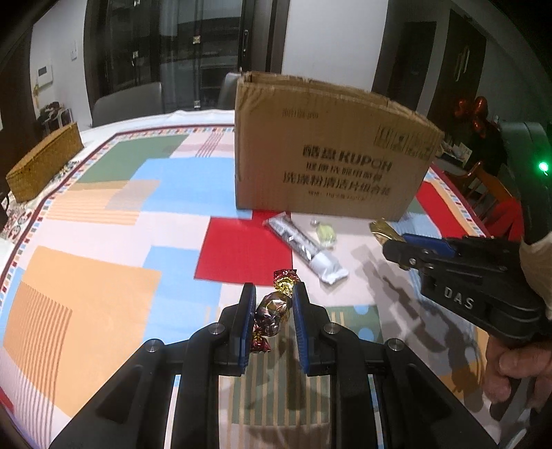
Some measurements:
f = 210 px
Of the spot at (390, 70) and the spot at (443, 231), the one in front from the camera's view is the spot at (443, 231).
The image puts the spot at (236, 221) at a depth of 25 centimetres.
A string stretched from the spot at (99, 168) to the spot at (236, 221) would measure 36 centimetres.
From where the picture was taken, the spot at (99, 168) is about 32 centimetres away.
The spot at (435, 273) sits 9 centimetres from the camera.
The spot at (236, 274) and the spot at (390, 70) sit about 374 centimetres from each other.
